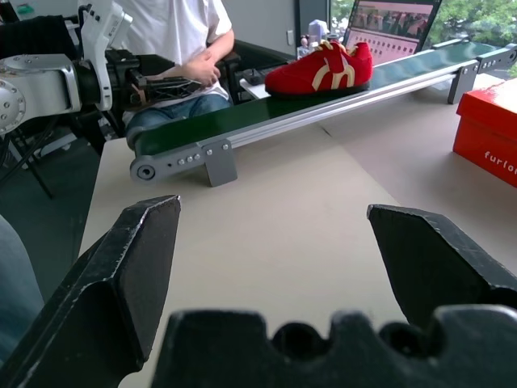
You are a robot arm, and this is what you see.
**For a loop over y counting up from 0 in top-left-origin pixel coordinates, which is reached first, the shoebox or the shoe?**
The shoe.

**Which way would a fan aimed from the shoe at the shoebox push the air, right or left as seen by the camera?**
Right.

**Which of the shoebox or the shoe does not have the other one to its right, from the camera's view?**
The shoebox.

